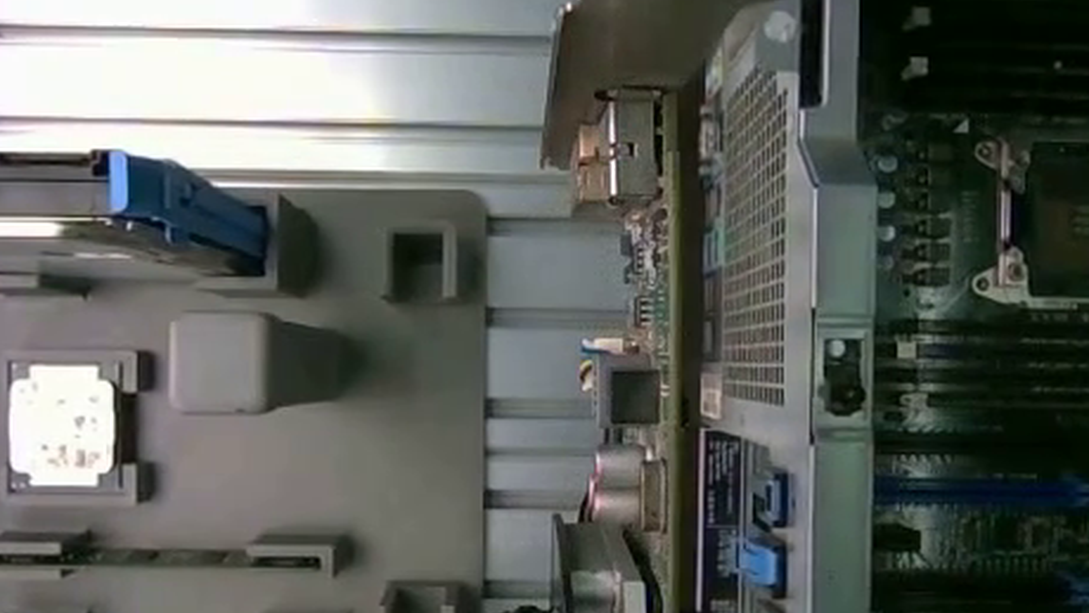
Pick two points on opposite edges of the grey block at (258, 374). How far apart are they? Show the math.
True size ≈ 2.8 cm
Endpoints: (258, 313), (258, 413)
Apparent size = 413 - 313 = 100 px
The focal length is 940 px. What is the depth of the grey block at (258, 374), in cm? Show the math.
Distance = focal length · true size / apparent size = 940 · 2.8 / 100 = 26.3 cm
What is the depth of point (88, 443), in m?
0.383
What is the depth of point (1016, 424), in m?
0.392
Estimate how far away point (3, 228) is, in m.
0.253
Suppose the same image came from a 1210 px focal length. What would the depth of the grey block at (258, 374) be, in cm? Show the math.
Distance = focal length · true size / apparent size = 1210 · 2.8 / 100 = 33.9 cm
